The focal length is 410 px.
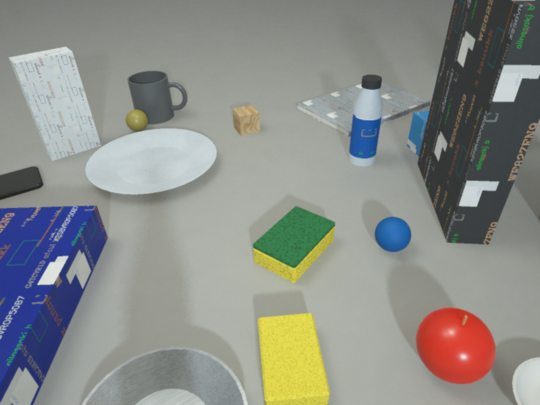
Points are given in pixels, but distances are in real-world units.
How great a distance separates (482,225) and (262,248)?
27.8cm

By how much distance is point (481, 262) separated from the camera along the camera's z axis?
50.5 cm

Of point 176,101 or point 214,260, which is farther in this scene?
point 176,101

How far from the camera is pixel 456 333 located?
1.160 feet

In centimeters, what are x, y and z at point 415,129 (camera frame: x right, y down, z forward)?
(25.3, -12.6, 70.6)

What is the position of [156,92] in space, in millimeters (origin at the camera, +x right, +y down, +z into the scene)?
(-225, -217, 805)

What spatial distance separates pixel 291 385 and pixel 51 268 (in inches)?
10.93

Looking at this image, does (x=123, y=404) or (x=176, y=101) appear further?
(x=176, y=101)

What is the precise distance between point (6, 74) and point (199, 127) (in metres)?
0.672

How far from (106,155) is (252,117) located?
0.273 metres

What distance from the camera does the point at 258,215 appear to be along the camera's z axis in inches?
23.20

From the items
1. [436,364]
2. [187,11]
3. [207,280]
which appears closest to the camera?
[436,364]

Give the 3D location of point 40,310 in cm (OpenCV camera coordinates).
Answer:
(-22.0, 10.3, 38.9)

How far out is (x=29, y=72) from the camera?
0.641 m

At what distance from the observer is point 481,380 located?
382mm

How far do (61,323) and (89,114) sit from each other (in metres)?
0.428

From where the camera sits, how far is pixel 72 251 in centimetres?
45.6

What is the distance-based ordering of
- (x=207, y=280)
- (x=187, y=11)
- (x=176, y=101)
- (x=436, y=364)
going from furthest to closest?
(x=187, y=11) > (x=176, y=101) > (x=207, y=280) > (x=436, y=364)

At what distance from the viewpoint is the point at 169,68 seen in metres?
1.118

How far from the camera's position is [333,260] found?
51.2 cm

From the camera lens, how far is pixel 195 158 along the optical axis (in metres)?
0.709

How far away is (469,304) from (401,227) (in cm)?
11.2
